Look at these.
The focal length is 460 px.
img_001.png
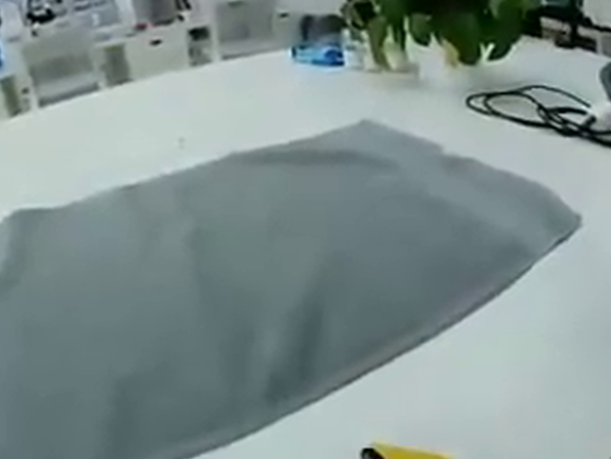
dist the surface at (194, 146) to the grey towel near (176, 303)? 13.0 inches
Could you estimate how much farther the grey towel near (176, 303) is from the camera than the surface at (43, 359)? 2.2 inches
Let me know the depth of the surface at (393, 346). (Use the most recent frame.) 10.7 inches
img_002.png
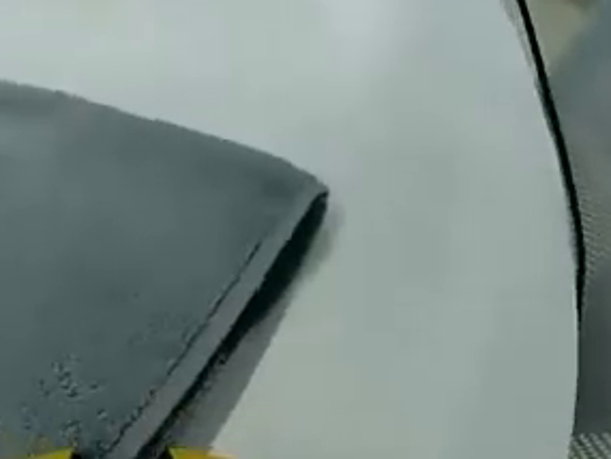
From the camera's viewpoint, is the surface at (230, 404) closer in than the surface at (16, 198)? Yes
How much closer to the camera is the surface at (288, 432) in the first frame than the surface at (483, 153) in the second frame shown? 1.3 inches
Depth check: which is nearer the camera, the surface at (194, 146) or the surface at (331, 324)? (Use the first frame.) The surface at (331, 324)
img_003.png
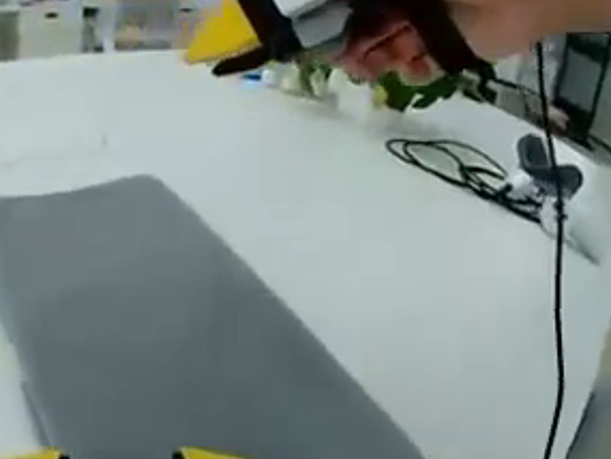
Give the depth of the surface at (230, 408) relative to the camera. 9.5 inches
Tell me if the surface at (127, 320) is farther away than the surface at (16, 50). No
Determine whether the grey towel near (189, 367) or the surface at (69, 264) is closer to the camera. The grey towel near (189, 367)
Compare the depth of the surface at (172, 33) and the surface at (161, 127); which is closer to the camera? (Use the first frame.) The surface at (161, 127)
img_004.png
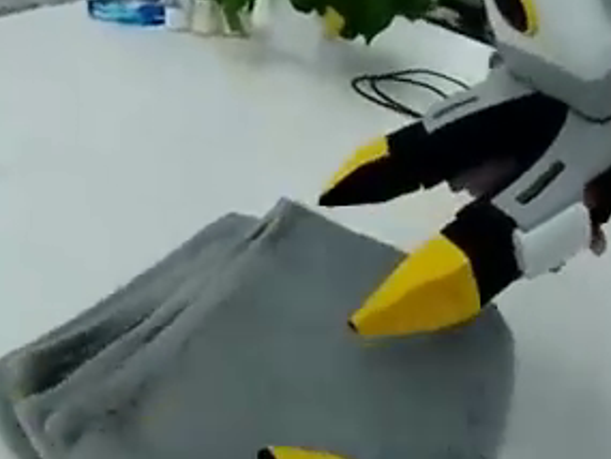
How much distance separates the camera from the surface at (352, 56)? 30.4 inches
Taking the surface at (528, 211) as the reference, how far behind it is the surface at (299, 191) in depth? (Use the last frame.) 7.0 inches
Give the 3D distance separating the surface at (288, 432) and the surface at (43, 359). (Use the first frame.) 6.6 inches
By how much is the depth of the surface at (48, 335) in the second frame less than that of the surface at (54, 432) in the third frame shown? 2.6 inches
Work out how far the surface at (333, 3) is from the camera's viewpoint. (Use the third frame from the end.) 15.3 inches
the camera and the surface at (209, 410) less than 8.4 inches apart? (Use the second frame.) Yes
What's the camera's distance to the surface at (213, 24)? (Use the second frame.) 13.0 inches
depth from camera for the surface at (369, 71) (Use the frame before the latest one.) 11.9 inches
